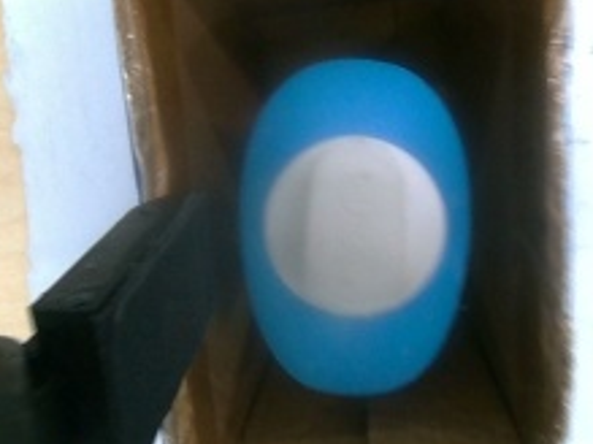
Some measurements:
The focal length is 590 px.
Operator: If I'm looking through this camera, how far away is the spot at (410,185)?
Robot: Somewhere near 9.7 centimetres.
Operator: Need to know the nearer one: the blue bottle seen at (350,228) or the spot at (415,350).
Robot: Looks like the blue bottle seen at (350,228).
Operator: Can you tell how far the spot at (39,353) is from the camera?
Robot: 6.9 centimetres from the camera.
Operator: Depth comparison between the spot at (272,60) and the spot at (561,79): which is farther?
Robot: The spot at (272,60).
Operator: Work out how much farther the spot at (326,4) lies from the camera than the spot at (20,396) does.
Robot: The gap is 20.2 centimetres.
